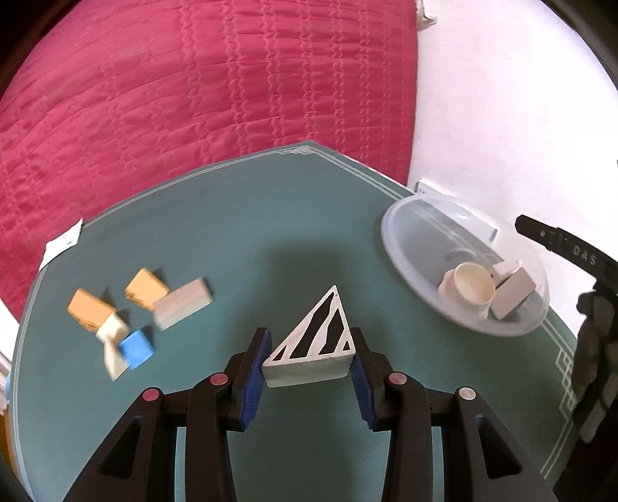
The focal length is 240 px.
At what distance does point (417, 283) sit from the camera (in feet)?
0.61

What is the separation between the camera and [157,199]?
15.48 inches

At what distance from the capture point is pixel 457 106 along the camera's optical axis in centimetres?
57.6

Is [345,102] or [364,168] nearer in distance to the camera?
[364,168]

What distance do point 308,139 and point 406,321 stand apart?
1.995 ft

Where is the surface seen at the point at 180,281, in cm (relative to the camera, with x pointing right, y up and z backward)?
(-14.7, -1.1, -24.2)

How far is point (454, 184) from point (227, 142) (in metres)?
0.81

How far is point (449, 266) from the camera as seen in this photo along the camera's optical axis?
0.798 feet

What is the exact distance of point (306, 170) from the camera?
0.43 meters

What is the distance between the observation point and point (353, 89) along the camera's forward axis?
56.5cm

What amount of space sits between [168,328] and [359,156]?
2.499ft

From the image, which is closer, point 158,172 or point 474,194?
point 158,172

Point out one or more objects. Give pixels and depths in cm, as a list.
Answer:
- green table (270, 216): 32.2 cm
- striped triangle block (314, 345): 10.0 cm

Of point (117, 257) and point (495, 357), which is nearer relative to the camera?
point (495, 357)

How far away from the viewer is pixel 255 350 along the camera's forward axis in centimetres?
9.6

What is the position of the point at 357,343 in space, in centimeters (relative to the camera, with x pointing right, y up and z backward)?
(2.1, -3.2, -10.1)

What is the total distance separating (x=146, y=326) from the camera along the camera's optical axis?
0.20 m

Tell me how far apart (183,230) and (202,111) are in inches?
13.88
